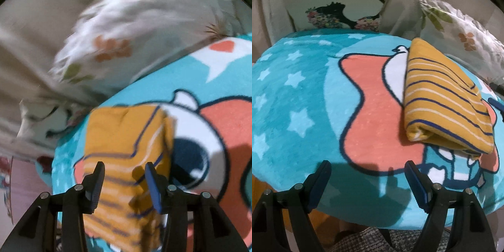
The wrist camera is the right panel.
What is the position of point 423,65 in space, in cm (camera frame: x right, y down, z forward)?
(9.3, -12.0, 20.4)

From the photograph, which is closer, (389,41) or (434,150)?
(434,150)

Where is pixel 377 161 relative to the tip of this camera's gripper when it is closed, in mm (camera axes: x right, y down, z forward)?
(11, 13, 40)

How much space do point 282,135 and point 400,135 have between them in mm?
204

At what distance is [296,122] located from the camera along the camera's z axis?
17.3 cm

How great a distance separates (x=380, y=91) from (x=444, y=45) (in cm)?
33.3

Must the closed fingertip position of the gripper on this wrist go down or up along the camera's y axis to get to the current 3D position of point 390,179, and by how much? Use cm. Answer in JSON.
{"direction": "down", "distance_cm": 3.9}

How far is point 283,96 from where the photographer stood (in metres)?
0.187

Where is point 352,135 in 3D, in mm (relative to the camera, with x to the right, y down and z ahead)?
(-39, 14, 179)

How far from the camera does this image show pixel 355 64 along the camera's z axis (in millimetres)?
241

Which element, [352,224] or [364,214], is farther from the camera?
[352,224]

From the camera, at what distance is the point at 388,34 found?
328mm

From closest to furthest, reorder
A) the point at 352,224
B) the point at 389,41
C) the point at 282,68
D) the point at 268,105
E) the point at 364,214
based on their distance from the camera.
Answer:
the point at 364,214 → the point at 268,105 → the point at 282,68 → the point at 389,41 → the point at 352,224

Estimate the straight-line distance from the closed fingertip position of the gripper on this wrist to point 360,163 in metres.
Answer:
0.041

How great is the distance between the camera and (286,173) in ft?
0.452

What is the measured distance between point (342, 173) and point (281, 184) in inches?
4.38

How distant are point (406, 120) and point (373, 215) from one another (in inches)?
5.84

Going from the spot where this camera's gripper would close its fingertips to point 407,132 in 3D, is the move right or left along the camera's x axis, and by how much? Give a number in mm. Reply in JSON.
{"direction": "right", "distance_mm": 53}

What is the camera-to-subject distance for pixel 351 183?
0.152m

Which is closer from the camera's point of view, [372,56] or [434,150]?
[434,150]

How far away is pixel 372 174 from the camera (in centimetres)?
16.1

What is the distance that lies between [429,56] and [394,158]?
22.7 centimetres

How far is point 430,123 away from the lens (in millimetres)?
143

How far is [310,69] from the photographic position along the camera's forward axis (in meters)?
0.222

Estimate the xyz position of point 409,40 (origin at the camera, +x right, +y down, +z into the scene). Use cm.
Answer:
(11.4, -29.5, 32.7)

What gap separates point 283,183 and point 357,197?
12.6cm

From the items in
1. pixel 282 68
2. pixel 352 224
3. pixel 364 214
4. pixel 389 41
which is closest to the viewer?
pixel 364 214
